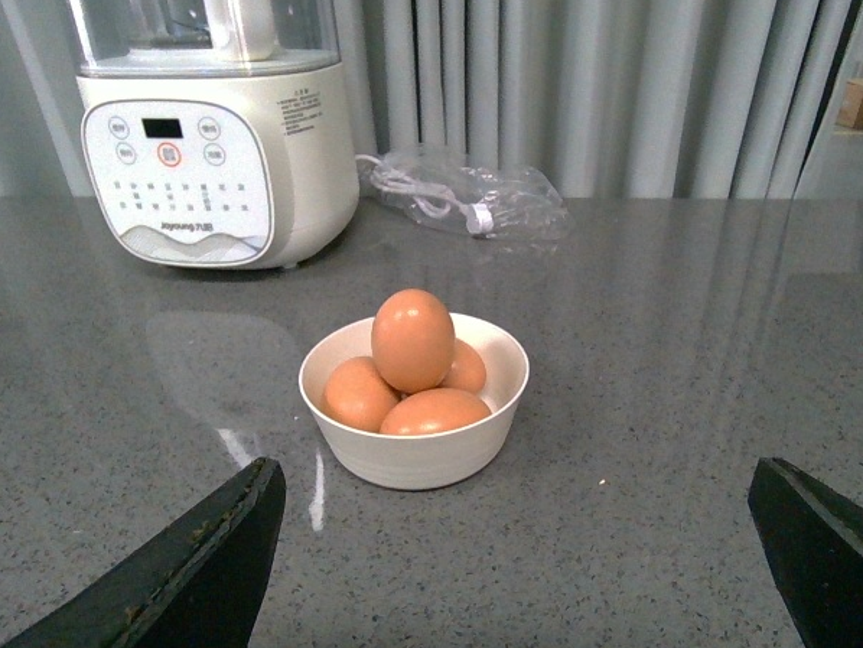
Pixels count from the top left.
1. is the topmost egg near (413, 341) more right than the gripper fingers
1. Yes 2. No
2. No
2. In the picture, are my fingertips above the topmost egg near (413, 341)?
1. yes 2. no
2. no
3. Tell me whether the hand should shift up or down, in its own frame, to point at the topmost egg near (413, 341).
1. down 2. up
1. down
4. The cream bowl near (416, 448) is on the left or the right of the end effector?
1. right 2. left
2. left
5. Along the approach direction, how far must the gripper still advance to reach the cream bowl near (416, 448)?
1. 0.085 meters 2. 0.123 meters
2. 0.123 meters
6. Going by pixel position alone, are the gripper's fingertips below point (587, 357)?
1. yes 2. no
1. yes
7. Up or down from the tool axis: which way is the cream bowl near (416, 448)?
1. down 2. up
1. down
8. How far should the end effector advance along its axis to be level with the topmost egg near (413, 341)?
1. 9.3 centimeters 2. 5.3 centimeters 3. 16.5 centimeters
3. 16.5 centimeters
